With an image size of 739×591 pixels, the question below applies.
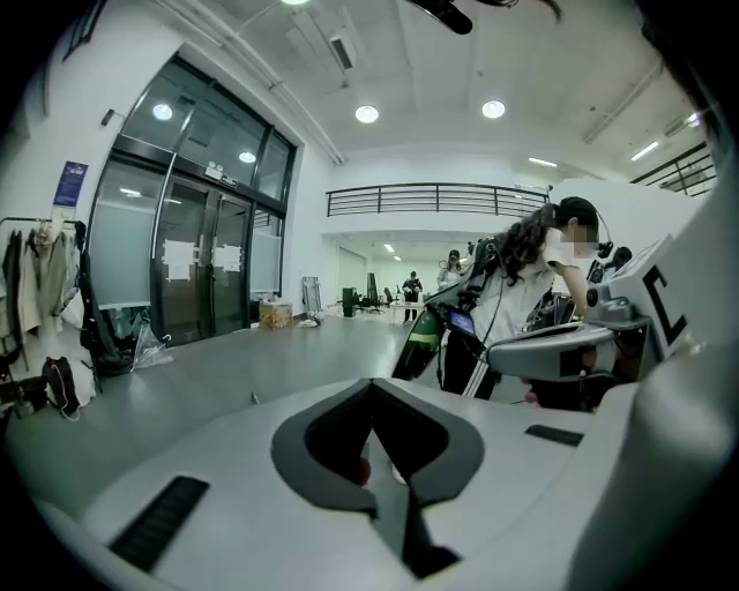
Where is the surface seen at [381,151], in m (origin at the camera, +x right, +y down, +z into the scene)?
(0.342, -3.983, 4.028)

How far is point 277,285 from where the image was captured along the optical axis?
11.824 feet

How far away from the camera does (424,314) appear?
70.9 cm

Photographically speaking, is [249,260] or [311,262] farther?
[311,262]

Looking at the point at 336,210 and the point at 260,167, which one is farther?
the point at 336,210

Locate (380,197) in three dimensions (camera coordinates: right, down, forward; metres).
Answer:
(0.279, -2.435, 4.031)

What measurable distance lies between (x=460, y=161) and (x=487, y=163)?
2.451 ft

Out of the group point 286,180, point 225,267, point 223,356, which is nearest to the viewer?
point 223,356

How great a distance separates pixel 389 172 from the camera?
4.002 metres

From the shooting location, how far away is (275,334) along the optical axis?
2.762m

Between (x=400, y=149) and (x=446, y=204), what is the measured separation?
2079 millimetres

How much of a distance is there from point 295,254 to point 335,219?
1.536 metres

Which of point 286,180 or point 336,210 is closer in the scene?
point 286,180

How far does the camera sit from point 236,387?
4.032 feet

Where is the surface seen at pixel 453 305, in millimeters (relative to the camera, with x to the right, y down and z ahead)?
(297, 38, 580)

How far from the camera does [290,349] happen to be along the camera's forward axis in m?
2.258

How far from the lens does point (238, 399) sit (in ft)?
3.556

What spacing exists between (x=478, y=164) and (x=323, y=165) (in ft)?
13.484

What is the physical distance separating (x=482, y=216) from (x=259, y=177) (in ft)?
15.903

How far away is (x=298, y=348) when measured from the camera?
2325mm

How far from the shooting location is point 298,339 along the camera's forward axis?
8.649 feet

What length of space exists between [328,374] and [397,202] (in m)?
4.049

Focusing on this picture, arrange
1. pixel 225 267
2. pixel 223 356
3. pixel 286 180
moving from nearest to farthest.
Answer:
pixel 223 356 < pixel 225 267 < pixel 286 180
